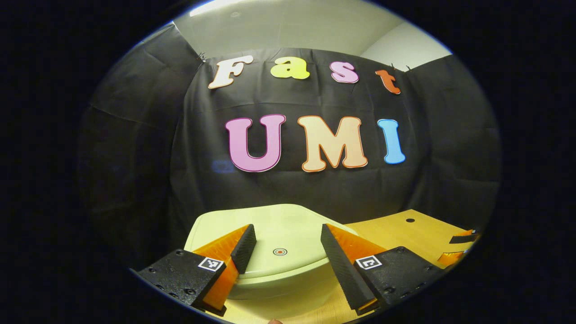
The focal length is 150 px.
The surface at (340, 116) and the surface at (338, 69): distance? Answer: The distance separating the surface at (340, 116) and the surface at (338, 69) is roughly 39.0 cm.
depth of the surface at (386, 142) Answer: From the look of it, the surface at (386, 142) is 64.6 cm from the camera.
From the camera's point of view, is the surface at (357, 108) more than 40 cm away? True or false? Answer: true
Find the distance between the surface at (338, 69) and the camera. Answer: The z-distance from the camera to the surface at (338, 69) is 65.7 cm.
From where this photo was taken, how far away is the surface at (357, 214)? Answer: The camera sees the surface at (357, 214) at a depth of 66.5 cm.
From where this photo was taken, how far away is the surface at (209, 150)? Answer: Relative to the camera, the surface at (209, 150) sits at a depth of 66.0 cm.
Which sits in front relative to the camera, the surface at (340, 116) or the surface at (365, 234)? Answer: Looking at the surface at (340, 116) and the surface at (365, 234), the camera sits closer to the surface at (365, 234).
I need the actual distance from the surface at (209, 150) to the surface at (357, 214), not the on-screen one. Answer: A straight line from the surface at (209, 150) to the surface at (357, 214) would be 86.3 cm long.
